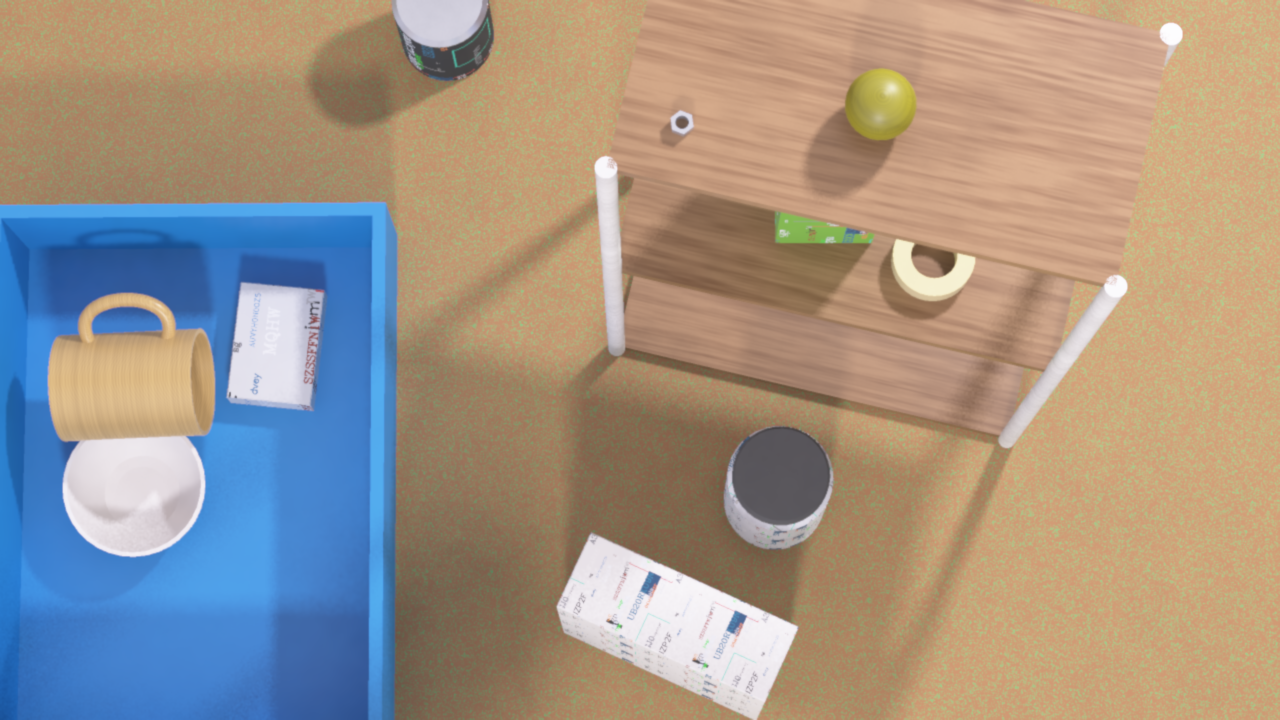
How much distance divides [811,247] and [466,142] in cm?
43.4

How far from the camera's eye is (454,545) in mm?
2585

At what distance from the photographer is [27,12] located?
2.659 metres

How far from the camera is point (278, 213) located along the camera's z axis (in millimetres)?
2507

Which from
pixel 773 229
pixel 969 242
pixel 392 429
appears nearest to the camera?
pixel 969 242

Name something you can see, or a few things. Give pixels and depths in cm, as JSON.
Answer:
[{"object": "nut", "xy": [683, 116], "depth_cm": 200.0}]

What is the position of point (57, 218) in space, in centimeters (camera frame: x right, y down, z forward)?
(-44.0, -10.7, 251.1)

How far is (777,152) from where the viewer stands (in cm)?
200.1

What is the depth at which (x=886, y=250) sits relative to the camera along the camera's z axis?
2302 mm

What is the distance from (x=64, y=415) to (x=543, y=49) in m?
0.485

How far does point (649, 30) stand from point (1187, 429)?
0.764m

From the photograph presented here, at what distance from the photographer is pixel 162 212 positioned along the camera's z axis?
8.228 feet

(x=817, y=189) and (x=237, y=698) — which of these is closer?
(x=817, y=189)

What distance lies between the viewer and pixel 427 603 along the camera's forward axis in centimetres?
257.7

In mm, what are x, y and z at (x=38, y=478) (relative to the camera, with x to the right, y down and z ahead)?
(-469, 92, 2592)

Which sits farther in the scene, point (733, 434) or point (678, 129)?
point (733, 434)

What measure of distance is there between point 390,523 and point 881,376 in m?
0.399

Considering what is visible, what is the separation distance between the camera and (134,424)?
2.490 meters
